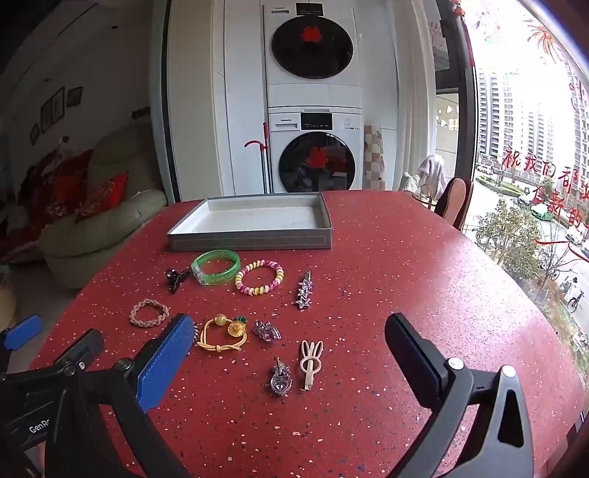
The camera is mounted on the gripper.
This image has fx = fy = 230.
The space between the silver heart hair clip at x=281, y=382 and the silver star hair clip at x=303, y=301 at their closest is 7.6 cm.
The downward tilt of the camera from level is 28°.
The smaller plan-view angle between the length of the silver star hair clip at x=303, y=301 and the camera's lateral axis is 81°.
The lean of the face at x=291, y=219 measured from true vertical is 88°.
